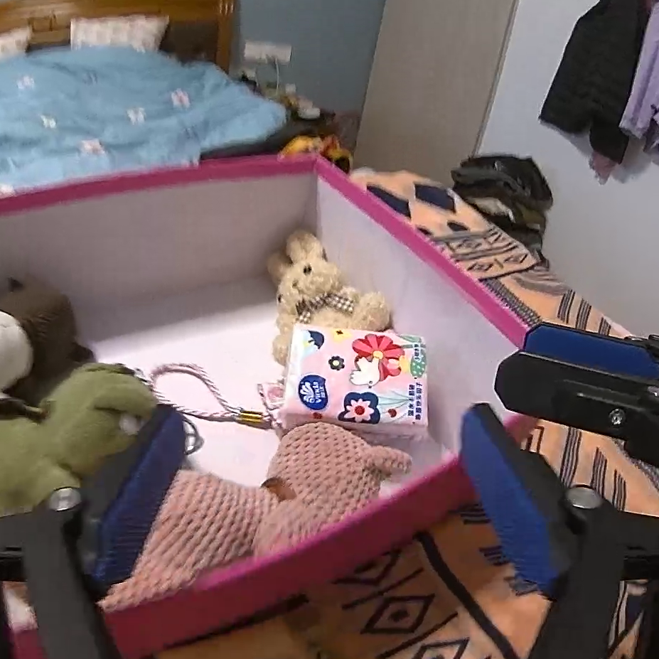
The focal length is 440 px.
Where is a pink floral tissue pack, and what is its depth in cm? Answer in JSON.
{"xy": [357, 384], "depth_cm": 21.6}
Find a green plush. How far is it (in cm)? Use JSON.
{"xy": [51, 434], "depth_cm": 15.4}
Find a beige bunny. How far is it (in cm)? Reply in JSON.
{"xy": [314, 291], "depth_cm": 29.8}
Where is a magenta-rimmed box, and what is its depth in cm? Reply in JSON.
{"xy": [402, 282], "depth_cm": 26.8}
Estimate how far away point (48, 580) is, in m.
0.047
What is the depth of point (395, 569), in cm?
19.1
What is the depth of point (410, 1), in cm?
182.0
